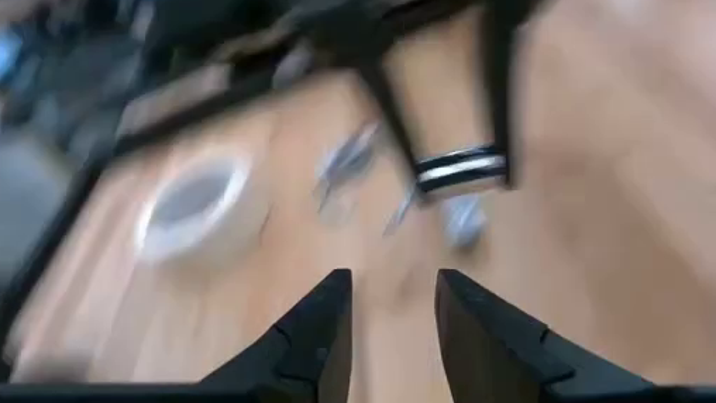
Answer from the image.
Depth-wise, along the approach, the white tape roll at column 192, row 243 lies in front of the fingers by 0.218m.
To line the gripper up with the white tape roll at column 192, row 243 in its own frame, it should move 0.139m to the left and 0.084m down.
